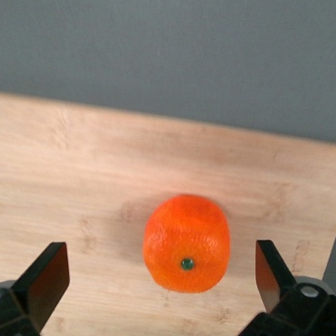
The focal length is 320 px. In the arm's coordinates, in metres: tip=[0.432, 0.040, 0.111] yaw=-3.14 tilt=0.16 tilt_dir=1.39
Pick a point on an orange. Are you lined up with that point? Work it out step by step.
Orange: pixel (187, 240)
Going straight down, the gripper lands at: (174, 185)
Error right in the image ≈ 0.011 m
Error up in the image ≈ -0.021 m
Image right, in the arm's axes = (cos(yaw), sin(yaw)) = (cos(-3.14), sin(-3.14)) = (-1.000, -0.002)
Image up, in the arm's axes = (-sin(yaw), cos(yaw)) = (0.002, -1.000)
Move = error right * image right + error up * image up = 0.011 * (-1.000, -0.002) + (-0.021) * (0.002, -1.000) = (-0.011, 0.021) m
New position = tip + move = (0.432, 0.040) + (-0.011, 0.021) = (0.421, 0.061) m
Length of the move = sqrt((-0.011)^2 + 0.021^2) = 0.024 m
Lined up (within 0.02 m)? 0.024 >= 0.02, so no
